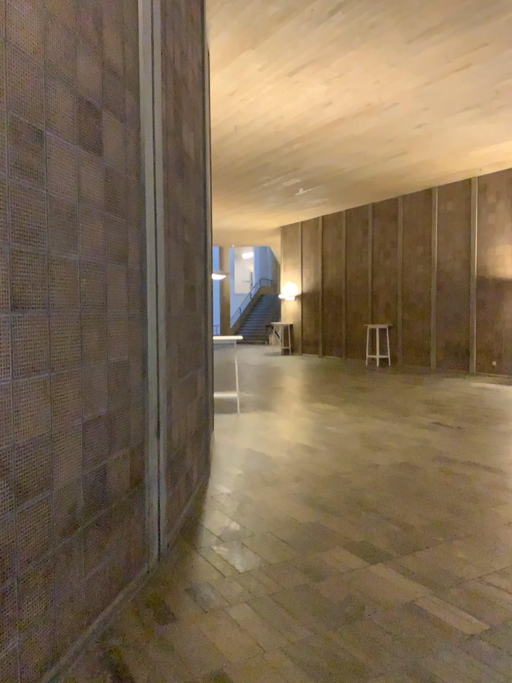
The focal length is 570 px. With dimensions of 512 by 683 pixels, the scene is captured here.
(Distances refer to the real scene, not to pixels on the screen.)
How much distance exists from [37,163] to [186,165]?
2.44 metres

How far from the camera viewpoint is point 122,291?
3.06 meters

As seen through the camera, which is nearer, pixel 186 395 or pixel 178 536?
pixel 178 536

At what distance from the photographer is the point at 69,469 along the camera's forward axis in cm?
251

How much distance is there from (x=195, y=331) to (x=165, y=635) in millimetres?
2460

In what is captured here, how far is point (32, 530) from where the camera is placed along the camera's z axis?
2.25 meters

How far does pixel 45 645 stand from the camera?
2352mm

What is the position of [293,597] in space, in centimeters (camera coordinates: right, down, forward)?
(21, 143, 308)

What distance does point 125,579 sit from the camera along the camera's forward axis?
10.2ft

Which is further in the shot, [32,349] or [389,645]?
[389,645]

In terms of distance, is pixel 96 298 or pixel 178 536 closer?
pixel 96 298

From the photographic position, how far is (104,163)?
2828 millimetres

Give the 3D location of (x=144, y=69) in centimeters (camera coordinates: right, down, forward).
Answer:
(-64, -152, 327)

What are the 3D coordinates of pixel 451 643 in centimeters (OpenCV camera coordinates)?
(92, 145, 267)

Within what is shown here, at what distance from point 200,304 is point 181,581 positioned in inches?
89.0

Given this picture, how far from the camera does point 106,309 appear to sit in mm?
2859

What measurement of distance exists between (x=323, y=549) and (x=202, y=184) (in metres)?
3.01

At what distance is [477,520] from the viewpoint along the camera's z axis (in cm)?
409

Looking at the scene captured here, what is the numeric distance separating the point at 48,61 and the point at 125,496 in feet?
7.11

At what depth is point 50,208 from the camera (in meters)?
2.36

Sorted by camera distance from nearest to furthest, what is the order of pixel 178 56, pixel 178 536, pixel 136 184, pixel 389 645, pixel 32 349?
pixel 32 349
pixel 389 645
pixel 136 184
pixel 178 536
pixel 178 56

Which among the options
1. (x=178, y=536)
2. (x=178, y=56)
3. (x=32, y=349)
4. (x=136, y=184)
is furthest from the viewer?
(x=178, y=56)

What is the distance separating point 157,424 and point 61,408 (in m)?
1.11
